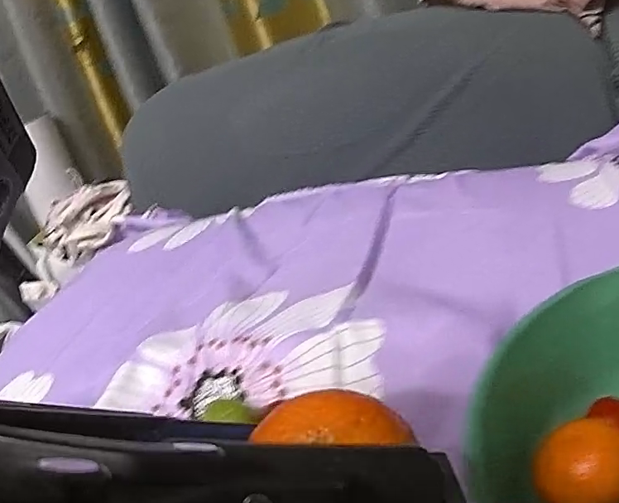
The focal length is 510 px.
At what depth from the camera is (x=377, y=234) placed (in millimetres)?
486

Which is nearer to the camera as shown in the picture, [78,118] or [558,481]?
[558,481]

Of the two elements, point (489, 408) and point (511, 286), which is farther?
point (511, 286)

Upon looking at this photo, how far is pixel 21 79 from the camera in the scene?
1278 mm

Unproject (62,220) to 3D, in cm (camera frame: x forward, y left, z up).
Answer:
(84.7, 44.8, 7.1)

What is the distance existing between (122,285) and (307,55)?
16.19 inches

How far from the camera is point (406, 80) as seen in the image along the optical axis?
2.065ft

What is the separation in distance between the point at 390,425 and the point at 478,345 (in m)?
0.183

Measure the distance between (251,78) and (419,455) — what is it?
0.736 metres

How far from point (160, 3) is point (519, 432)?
47.00 inches

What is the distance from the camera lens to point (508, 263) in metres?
0.381

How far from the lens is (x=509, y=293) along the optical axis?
345mm

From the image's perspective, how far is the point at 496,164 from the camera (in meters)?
0.604

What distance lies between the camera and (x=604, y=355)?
0.713ft

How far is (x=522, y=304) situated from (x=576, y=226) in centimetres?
12.1

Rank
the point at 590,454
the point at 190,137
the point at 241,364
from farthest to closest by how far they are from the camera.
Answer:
the point at 190,137
the point at 241,364
the point at 590,454

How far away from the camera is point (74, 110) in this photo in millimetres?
1300

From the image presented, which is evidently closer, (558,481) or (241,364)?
(558,481)

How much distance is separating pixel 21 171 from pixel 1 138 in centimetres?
2.1

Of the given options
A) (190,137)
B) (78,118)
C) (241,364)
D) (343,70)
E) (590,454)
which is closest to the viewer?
(590,454)

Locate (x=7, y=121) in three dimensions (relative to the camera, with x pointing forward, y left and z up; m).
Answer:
(0.124, 0.086, 0.041)

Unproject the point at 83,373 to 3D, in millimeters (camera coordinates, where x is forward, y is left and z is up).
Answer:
(452, 224, -111)

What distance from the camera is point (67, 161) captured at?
1.275m
